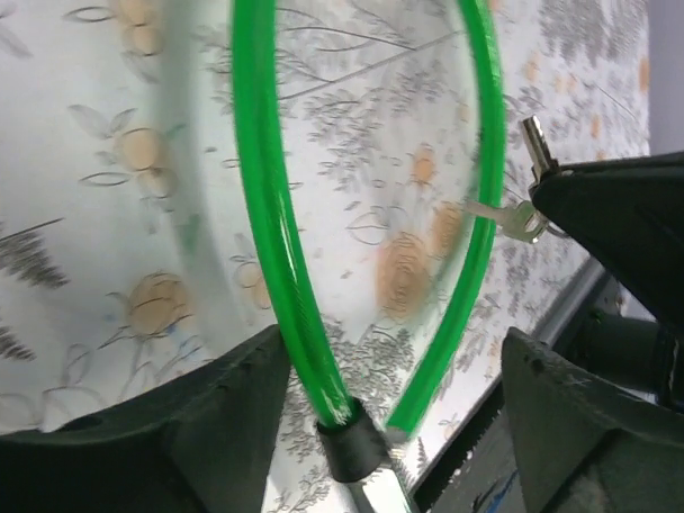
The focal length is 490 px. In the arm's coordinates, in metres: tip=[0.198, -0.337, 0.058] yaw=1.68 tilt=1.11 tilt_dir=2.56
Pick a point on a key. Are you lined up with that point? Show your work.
Key: at (518, 218)
Where the gripper would land if lowered vertically: (289, 316)
Offset right in the image ≈ 0.072 m
Offset up in the image ≈ 0.036 m
Image right, in the arm's axes = (cos(yaw), sin(yaw)) = (cos(1.68), sin(1.68)) = (-0.109, 0.994)
Image up, in the arm's axes = (-sin(yaw), cos(yaw)) = (-0.994, -0.109)
Move = offset right * image right + offset up * image up = 0.072 * (-0.109, 0.994) + 0.036 * (-0.994, -0.109) = (-0.044, 0.068) m
Goal = tip + move = (0.198, -0.337) + (-0.044, 0.068) = (0.154, -0.269) m
Length of the move = sqrt((-0.044)^2 + 0.068^2) = 0.081 m
Lined up (within 0.02 m)? 0.081 >= 0.02, so no
